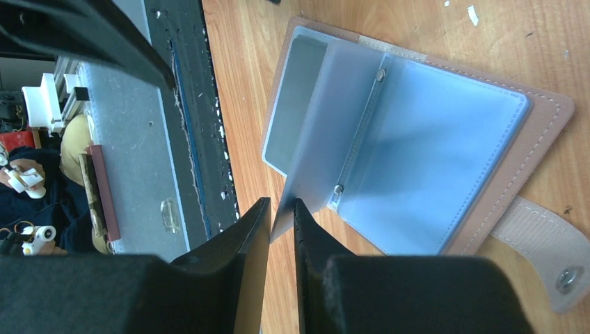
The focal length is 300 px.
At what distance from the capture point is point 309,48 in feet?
0.582

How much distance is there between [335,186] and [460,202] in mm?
68

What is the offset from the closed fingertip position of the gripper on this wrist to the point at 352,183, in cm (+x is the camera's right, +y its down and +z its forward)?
(4.0, -0.9, 2.2)

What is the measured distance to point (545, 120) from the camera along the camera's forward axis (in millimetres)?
114

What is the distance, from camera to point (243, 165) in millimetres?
267

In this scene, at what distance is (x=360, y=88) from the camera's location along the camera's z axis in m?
0.146

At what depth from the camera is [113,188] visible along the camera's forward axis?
59.7 centimetres

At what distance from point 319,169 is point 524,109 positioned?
0.089 metres

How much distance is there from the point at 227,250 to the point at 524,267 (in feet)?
0.417

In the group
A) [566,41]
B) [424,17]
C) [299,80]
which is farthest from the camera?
[299,80]

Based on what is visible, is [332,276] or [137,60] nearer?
[332,276]

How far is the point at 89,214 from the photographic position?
2.928 ft

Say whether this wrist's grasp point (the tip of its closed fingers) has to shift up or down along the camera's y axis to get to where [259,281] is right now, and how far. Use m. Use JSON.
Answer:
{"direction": "down", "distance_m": 0.020}

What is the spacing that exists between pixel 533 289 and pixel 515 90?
84 millimetres

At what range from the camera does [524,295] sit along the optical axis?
0.420ft

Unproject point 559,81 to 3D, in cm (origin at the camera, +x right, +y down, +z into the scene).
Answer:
(10.0, -3.2, 11.1)

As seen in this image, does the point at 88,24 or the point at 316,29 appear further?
the point at 316,29

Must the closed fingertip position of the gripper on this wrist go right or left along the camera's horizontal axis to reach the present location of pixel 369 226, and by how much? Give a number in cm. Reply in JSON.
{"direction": "right", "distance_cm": 4.9}

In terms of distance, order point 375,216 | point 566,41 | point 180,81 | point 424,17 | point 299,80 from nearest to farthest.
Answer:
point 566,41 → point 424,17 → point 375,216 → point 299,80 → point 180,81

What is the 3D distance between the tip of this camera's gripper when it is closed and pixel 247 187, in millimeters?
123

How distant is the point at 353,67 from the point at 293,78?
6.1 cm

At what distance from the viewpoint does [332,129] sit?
0.147 metres

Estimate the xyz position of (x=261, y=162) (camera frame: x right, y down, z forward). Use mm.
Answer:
(-26, -2, 249)

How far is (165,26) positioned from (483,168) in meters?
0.343

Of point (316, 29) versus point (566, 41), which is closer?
point (566, 41)

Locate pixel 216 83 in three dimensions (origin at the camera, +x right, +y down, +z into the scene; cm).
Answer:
(-7.1, -7.6, 28.0)

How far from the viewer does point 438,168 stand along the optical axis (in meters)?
0.136
